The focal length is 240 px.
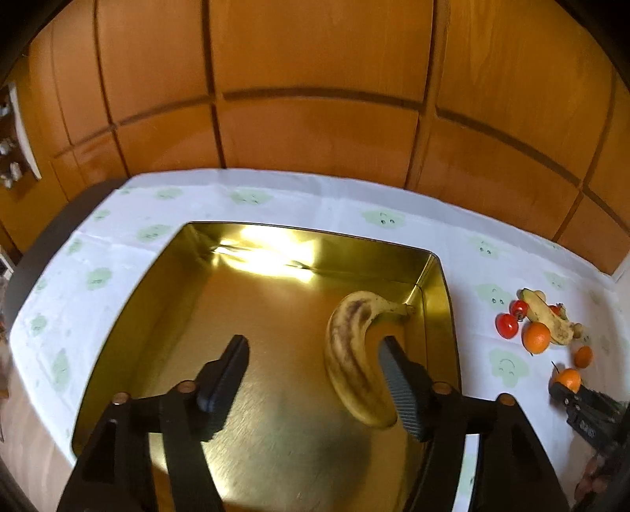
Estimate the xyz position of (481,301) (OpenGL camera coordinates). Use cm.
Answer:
(20.9, -3.3, -24.7)

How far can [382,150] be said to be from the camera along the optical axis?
360mm

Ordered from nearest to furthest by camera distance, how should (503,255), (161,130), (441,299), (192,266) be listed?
(441,299) < (192,266) < (503,255) < (161,130)

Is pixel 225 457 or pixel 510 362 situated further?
pixel 510 362

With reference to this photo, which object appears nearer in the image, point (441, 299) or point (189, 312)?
point (441, 299)

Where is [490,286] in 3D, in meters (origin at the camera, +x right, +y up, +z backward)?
(0.237, -0.016, -0.261)

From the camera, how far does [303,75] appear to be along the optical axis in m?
0.289

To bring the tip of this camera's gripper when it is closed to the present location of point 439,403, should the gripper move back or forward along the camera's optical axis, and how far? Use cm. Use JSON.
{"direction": "back", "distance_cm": 6.4}

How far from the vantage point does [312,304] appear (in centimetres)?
23.9

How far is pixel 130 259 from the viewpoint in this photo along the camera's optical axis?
0.930 feet

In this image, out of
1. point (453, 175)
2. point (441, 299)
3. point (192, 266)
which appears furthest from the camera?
point (453, 175)

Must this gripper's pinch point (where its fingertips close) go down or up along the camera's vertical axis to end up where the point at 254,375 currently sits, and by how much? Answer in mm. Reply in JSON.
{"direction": "down", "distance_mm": 52}

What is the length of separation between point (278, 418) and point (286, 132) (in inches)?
16.74

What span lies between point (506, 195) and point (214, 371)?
1.668 ft

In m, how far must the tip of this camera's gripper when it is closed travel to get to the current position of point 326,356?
0.059

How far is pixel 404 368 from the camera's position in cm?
8.9

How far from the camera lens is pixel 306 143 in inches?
15.24

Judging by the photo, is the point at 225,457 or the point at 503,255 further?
the point at 503,255

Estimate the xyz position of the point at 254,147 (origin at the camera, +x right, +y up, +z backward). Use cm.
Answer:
(-11.2, 24.6, -41.4)

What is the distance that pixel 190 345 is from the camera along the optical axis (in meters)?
0.205

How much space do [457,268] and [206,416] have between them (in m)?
0.316

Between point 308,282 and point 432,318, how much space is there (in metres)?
0.131

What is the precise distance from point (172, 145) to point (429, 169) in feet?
1.808

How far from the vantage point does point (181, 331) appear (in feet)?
0.703

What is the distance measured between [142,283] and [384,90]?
16.09 inches

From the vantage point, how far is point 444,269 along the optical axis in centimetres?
27.7

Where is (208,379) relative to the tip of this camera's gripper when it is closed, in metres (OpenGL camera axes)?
(-0.037, -0.002, 0.057)
